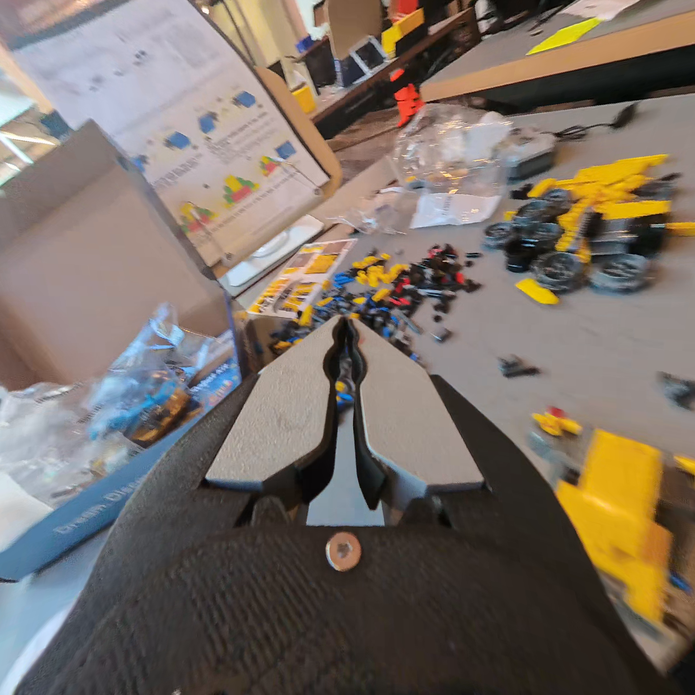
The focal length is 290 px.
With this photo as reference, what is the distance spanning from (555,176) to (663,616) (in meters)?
0.437

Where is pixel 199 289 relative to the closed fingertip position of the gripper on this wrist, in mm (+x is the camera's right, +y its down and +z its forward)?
(-225, -73, 291)

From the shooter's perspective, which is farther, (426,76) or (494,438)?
(426,76)

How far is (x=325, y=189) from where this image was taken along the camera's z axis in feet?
1.725

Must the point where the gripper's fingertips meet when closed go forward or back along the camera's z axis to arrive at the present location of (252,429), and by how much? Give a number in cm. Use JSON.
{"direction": "back", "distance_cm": 7.6}

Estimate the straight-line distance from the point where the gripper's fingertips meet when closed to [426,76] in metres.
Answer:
2.381

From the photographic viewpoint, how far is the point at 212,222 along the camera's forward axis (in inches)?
18.95

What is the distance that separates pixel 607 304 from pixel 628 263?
0.038 m

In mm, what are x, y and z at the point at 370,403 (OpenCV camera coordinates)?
(7, 16, 85)

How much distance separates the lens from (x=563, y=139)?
42.3cm

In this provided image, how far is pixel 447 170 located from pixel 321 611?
51.5 centimetres

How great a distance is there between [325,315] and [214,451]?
0.317 metres

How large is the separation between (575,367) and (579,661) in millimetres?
223

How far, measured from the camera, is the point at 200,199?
47.6 centimetres

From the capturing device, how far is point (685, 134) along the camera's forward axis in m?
0.323

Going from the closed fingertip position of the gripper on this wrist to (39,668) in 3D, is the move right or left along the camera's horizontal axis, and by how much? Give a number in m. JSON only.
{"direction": "left", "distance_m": 0.043}

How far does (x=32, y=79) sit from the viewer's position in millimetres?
443

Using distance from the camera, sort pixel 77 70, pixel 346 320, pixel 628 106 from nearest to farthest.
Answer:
pixel 346 320 → pixel 628 106 → pixel 77 70

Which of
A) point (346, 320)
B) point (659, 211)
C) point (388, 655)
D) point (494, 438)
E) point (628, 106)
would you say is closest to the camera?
point (388, 655)

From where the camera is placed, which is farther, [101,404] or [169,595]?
[101,404]

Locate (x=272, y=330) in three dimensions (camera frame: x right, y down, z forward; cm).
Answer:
(-10.9, -2.4, 42.1)

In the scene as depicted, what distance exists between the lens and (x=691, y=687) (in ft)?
0.384

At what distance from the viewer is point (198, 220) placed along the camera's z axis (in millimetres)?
476

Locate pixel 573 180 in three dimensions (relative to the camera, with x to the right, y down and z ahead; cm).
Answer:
(26.4, -19.5, 34.1)

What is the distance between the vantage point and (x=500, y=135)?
38.7 centimetres

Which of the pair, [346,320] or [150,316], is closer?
[346,320]

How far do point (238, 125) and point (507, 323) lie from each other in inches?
20.63
